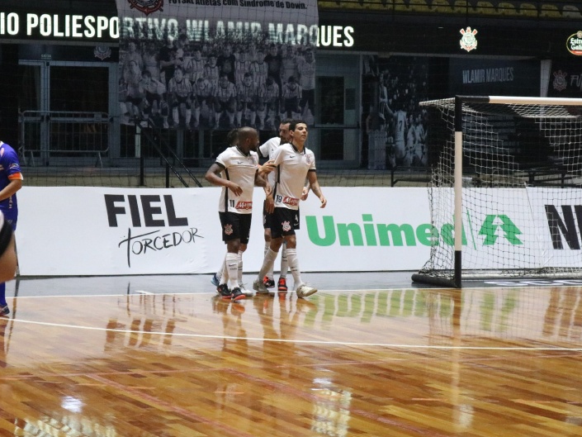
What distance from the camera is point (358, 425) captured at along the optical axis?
222 inches

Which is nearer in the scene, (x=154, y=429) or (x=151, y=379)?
(x=154, y=429)

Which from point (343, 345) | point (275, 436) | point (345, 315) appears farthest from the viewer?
point (345, 315)

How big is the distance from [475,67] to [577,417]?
21.3 metres

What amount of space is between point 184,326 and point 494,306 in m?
3.67

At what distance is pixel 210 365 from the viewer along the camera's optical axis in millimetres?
7519

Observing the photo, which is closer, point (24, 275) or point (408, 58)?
point (24, 275)

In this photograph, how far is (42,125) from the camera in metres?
21.0

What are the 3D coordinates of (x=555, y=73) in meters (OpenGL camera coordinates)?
(6.57, 3.61, -25.29)

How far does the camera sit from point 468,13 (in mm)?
23581

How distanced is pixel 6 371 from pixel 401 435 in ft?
10.4

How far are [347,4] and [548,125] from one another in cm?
565

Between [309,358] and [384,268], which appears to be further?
[384,268]

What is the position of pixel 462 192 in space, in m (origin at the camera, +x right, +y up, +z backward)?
(2.54, 0.39, -15.02)

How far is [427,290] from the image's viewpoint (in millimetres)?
12678

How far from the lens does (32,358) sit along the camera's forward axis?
7769 millimetres

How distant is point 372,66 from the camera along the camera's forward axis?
2520cm

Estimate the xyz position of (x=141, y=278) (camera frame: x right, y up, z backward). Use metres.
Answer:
(-1.97, -0.80, -13.38)

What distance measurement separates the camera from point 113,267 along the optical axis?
44.5ft

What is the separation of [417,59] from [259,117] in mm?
7633

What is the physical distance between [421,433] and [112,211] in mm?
8781

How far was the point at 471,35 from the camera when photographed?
22846mm

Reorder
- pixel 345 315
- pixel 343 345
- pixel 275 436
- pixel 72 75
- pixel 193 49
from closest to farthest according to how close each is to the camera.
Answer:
pixel 275 436
pixel 343 345
pixel 345 315
pixel 193 49
pixel 72 75
